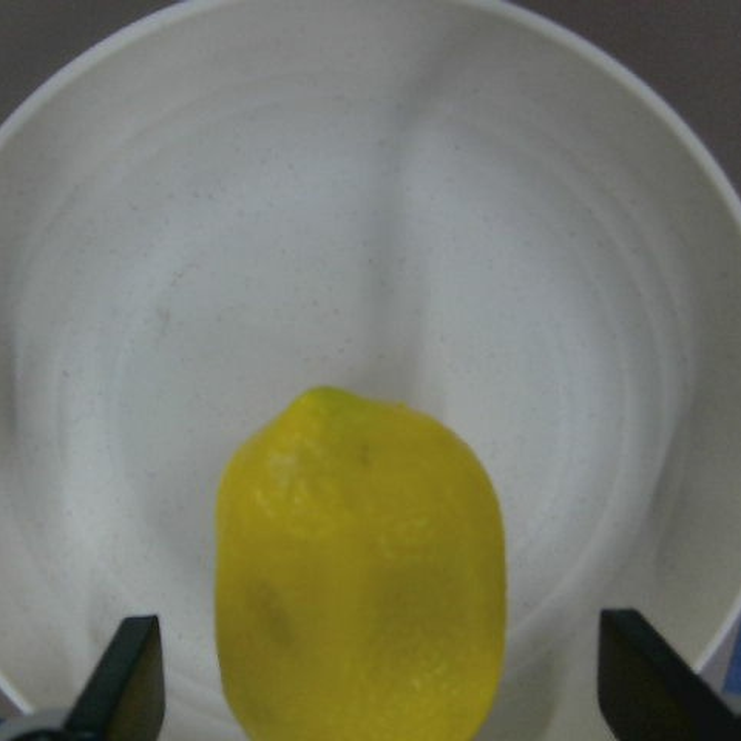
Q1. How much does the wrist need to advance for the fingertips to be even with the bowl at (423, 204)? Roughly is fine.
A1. 0.02 metres

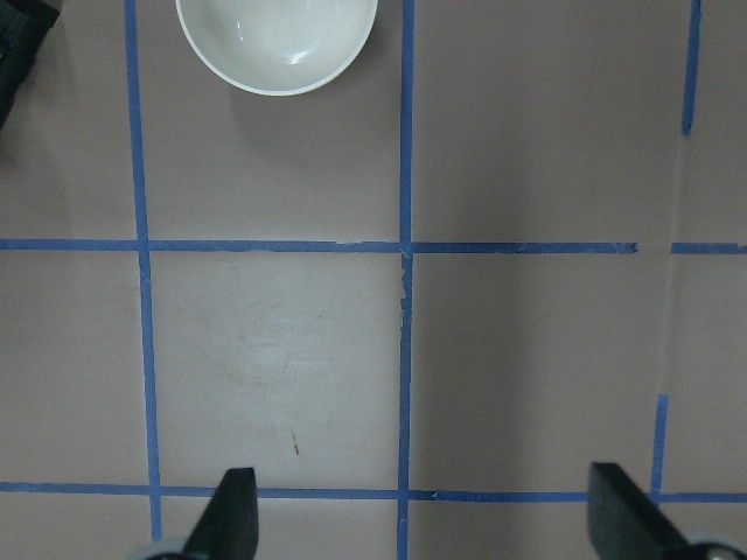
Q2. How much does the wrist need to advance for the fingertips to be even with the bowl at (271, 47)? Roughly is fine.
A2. 0.34 metres

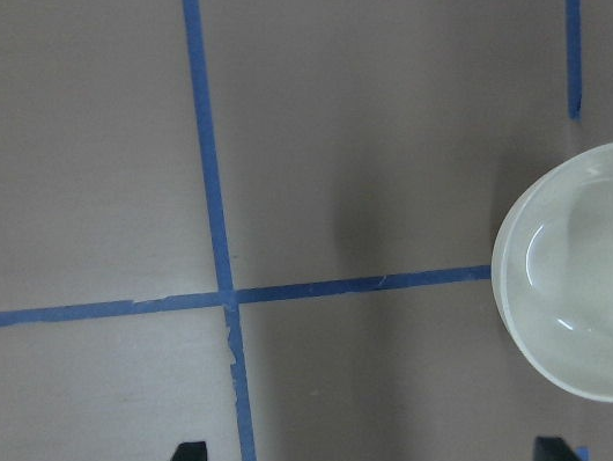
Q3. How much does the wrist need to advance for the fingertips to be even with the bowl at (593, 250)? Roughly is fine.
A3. 0.22 metres

